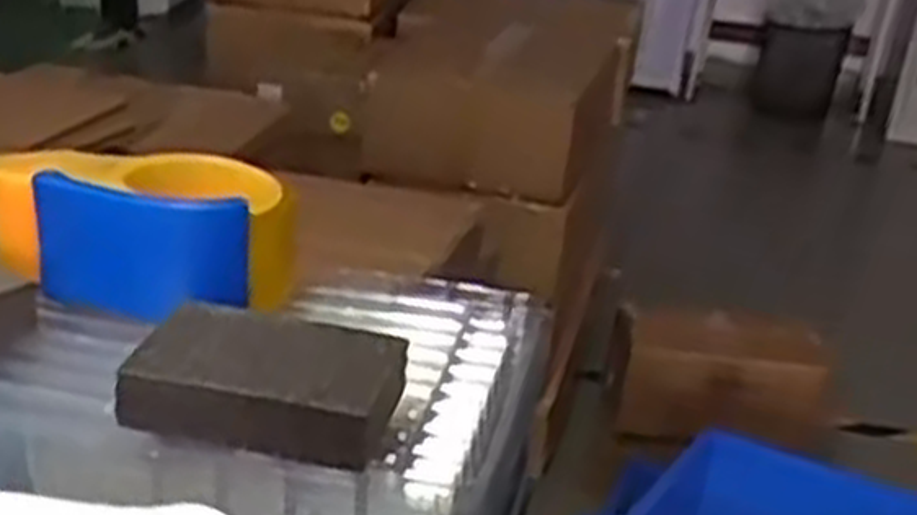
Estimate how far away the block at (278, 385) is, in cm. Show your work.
Edges: (126, 357), (396, 408)
True size ~ 10.9 cm
Size in the image = sqrt((396 - 126)**2 + (408 - 357)**2) = 275 px
Focal length ~ 1310 px
Distance = focal length * true size / size in the image = 1310 * 10.9 / 275 = 51.9 cm
